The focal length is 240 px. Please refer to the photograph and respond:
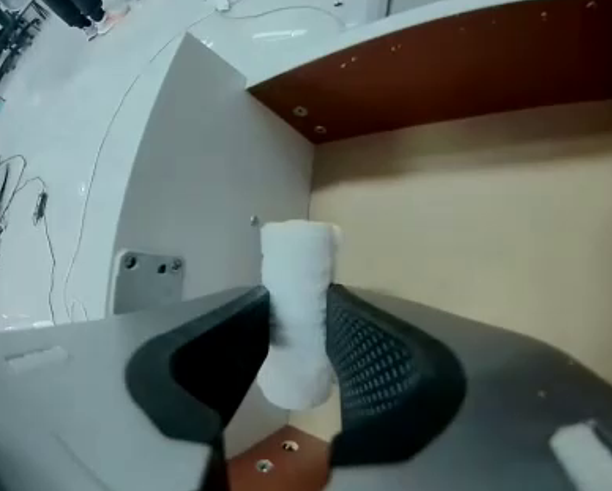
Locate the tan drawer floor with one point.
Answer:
(491, 237)

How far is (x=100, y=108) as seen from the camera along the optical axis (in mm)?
804

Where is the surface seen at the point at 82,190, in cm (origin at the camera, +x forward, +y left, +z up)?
(77.8, 95.3, 16.5)

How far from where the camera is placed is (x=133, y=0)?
87.2 cm

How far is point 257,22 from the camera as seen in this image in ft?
2.297

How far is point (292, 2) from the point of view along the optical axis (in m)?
0.679

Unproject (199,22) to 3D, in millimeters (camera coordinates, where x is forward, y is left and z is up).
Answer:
(748, 531, 1025)

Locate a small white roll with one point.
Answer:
(298, 297)

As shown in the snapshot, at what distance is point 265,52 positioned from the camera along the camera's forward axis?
69.0cm

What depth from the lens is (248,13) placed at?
710 mm

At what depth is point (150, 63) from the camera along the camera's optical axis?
2.539ft

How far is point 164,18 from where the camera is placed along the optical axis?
0.792 metres
